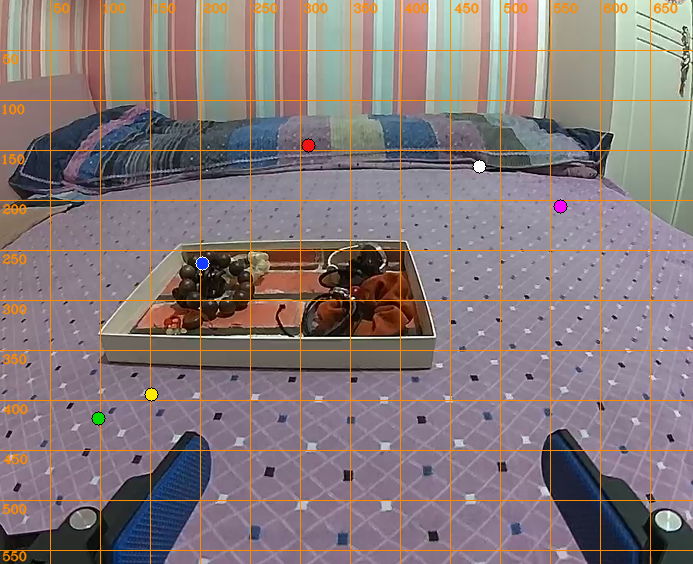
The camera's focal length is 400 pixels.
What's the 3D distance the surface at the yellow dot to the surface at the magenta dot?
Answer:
about 905 mm
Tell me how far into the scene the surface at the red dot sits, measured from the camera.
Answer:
about 1192 mm
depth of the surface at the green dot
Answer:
about 290 mm
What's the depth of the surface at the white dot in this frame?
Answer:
about 1202 mm
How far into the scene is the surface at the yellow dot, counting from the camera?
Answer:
about 319 mm
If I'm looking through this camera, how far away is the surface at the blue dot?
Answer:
about 466 mm
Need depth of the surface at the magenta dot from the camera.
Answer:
about 850 mm
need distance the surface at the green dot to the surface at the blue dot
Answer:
about 228 mm
